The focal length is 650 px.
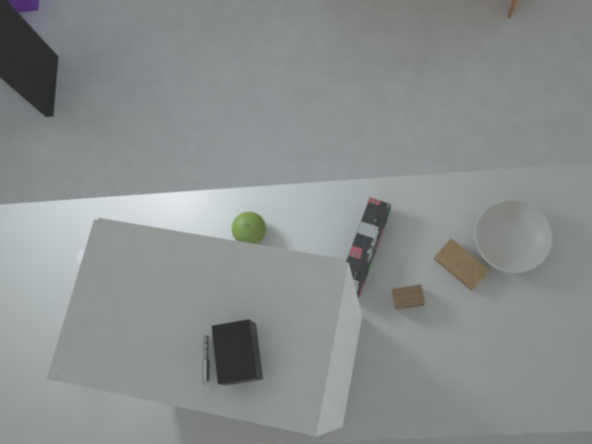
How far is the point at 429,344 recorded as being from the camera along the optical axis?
1246 millimetres

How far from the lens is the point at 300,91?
2.458 metres

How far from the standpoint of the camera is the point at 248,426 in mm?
1249

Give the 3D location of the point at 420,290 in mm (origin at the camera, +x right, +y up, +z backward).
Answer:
(241, -132, -1246)

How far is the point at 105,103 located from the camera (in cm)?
255.4

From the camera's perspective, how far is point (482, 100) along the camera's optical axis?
235.1 centimetres

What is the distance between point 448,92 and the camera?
2378 millimetres

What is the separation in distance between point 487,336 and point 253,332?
0.628 m

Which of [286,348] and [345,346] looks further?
[345,346]

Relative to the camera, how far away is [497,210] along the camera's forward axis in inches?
50.48

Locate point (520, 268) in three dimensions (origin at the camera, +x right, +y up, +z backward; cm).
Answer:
(43.4, -9.0, -124.2)

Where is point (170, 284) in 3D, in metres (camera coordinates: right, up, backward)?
(-0.161, -0.081, -0.837)

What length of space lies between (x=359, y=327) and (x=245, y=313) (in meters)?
0.494

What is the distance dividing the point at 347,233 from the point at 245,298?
21.38 inches

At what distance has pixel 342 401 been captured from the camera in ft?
3.624

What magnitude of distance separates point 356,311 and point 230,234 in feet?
1.252

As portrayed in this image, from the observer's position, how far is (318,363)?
78.5cm

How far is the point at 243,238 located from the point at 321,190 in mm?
198

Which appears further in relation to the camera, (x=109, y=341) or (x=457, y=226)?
(x=457, y=226)

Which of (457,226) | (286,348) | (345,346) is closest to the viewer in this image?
(286,348)

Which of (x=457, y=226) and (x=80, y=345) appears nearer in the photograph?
(x=80, y=345)

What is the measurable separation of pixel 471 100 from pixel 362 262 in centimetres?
131.3

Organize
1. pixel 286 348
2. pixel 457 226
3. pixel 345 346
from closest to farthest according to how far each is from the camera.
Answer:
pixel 286 348 → pixel 345 346 → pixel 457 226
